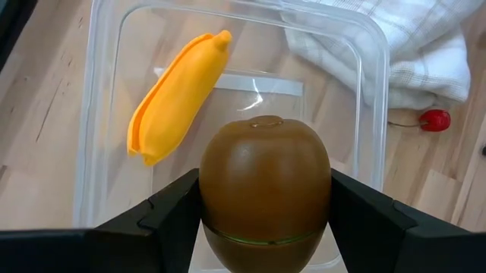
Input: Work out the vector from the gripper's fingertips to the yellow toy banana, giving x, y, z in inches along the camera axes x right, y down, z forward.
Output: [-2.3, -1.5, 1.8]
Input: Express the location of the brown ball relative to the camera as a 3D vector in inches, with the axes being x right, y down, z forward.
Output: [0.3, 0.4, 3.1]
Input: Determine where the red berry lies with respect to the gripper's fingertips, reporting x, y, z in inches with camera axes x right, y down, z forward.
Output: [6.6, -1.4, 4.7]
